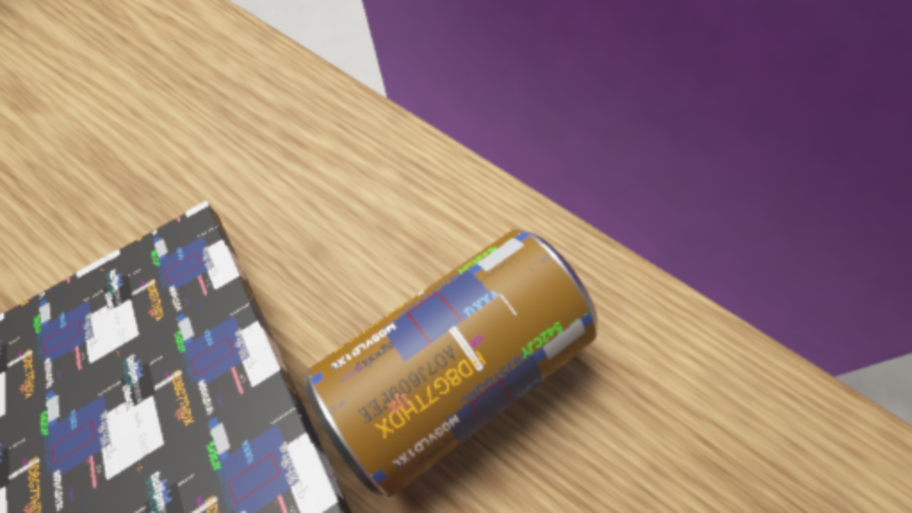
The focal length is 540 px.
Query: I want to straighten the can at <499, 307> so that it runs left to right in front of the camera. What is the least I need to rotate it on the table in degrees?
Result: 35 degrees
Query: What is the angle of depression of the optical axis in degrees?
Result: 67 degrees
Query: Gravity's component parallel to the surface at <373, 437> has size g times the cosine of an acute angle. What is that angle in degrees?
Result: 65 degrees
